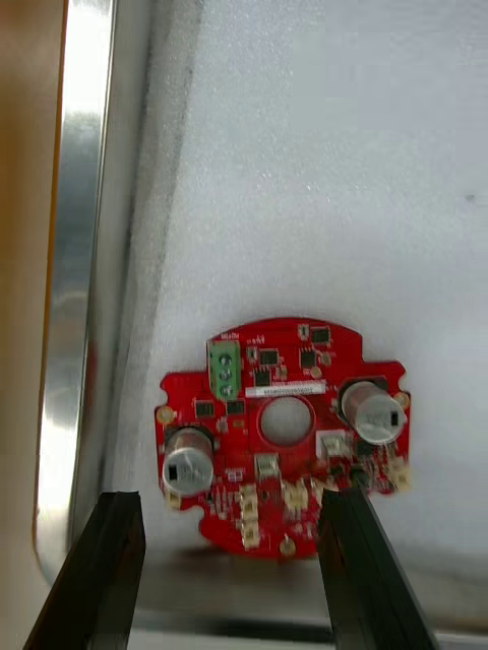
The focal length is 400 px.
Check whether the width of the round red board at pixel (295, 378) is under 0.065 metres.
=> no
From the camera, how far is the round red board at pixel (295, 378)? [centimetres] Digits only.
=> 13.8
